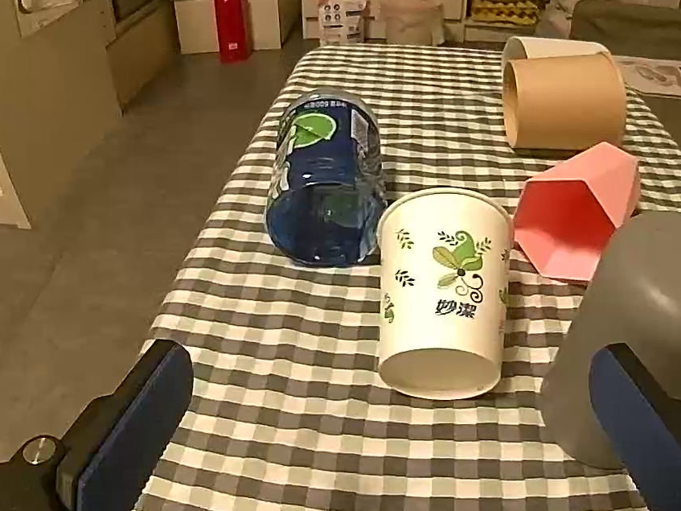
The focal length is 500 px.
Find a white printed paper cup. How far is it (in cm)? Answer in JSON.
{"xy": [445, 241], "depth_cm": 21.6}
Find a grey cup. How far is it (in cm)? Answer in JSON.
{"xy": [673, 289], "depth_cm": 14.3}
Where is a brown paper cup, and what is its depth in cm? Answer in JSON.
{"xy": [561, 100], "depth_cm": 35.3}
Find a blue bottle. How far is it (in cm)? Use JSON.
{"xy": [325, 209], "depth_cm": 26.4}
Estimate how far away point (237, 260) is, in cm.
29.1
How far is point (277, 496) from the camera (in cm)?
17.6
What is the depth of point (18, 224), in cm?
104.8
